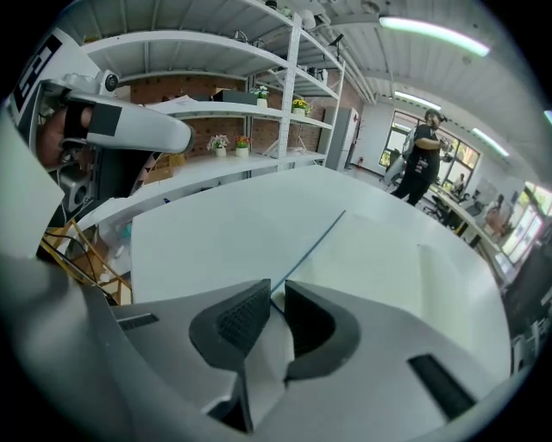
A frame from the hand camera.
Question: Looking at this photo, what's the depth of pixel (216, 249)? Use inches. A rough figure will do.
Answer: It's roughly 6 in from the lens.

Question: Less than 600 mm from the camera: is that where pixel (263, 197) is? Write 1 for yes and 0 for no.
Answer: 1

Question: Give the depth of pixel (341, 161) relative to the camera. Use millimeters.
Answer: Depth: 2472 mm.

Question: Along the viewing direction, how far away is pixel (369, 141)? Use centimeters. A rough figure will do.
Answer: Somewhere near 378 cm.

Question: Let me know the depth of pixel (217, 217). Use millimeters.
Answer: I'd say 191 mm.

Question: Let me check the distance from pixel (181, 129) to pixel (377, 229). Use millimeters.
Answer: Somewhere around 291 mm.

